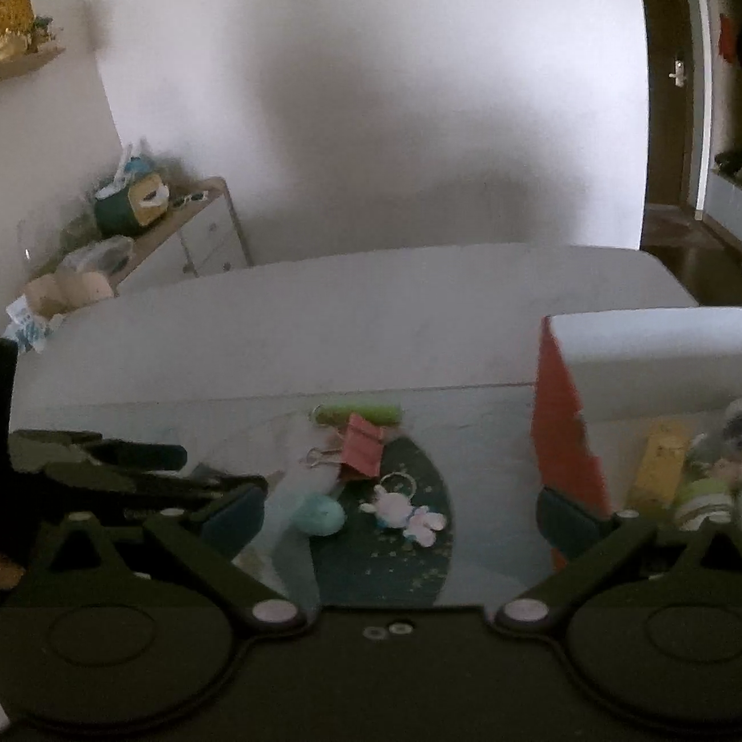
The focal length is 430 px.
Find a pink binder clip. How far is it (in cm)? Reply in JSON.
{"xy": [361, 444], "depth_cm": 31.1}
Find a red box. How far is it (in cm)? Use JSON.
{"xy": [565, 423], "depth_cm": 21.9}
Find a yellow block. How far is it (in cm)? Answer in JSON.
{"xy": [660, 466], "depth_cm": 24.1}
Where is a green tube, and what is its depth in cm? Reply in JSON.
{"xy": [366, 411], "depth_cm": 34.1}
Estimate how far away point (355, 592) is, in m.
0.244
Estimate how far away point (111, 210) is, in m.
0.765
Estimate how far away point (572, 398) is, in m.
0.206
